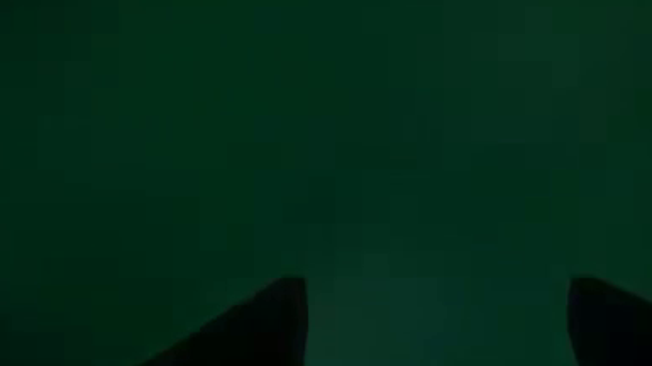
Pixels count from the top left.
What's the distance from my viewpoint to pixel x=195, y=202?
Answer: 8.9in
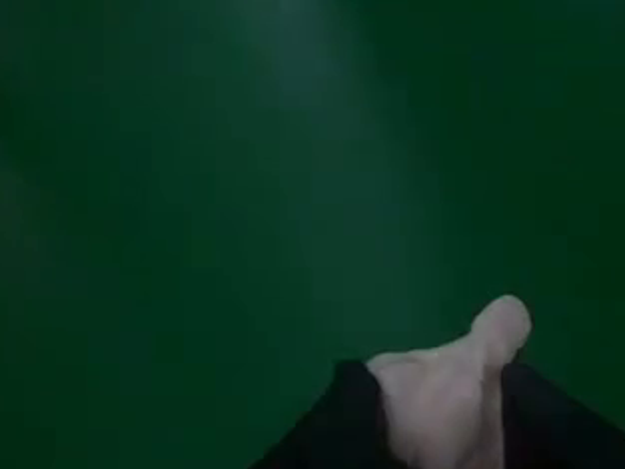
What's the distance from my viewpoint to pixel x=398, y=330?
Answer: 8.7in
